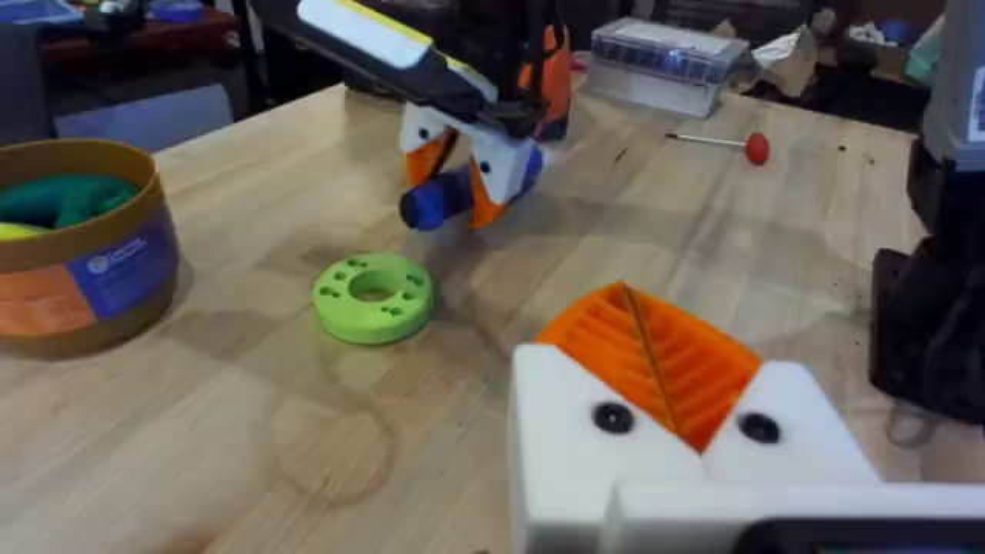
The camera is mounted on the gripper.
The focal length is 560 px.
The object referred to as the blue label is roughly 6.6 cm long.
